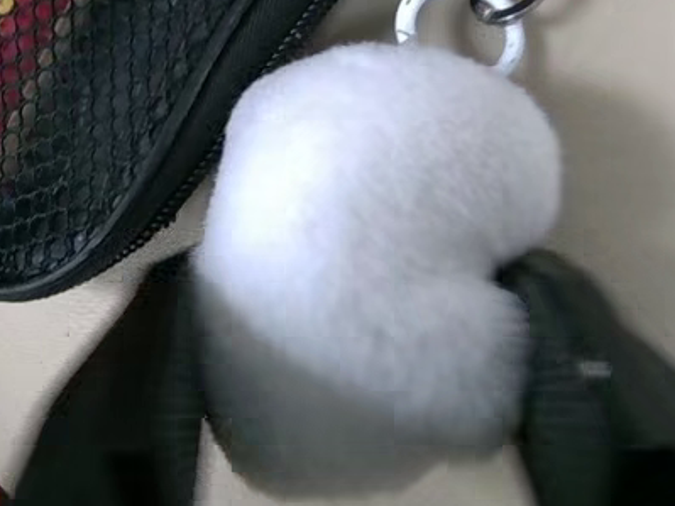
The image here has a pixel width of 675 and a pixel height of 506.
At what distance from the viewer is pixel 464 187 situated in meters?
0.077

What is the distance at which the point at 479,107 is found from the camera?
81 mm

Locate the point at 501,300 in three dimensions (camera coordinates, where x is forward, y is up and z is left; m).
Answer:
(0.081, -0.005, -0.019)

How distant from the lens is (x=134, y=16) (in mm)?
115

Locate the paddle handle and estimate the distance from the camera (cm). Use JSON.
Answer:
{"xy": [17, 49], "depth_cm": 12.3}

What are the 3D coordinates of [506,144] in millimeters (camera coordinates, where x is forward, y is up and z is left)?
(81, 13, -20)

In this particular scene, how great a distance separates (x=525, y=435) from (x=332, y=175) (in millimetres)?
36

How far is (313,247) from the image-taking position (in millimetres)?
73

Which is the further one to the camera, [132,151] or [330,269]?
[132,151]

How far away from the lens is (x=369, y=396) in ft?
0.248

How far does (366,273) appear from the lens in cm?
7.5

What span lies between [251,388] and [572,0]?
0.088 meters

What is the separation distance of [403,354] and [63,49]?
0.292 ft

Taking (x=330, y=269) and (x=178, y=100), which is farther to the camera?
(x=178, y=100)

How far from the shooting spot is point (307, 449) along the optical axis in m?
0.076

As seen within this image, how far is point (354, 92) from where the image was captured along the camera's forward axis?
0.077m
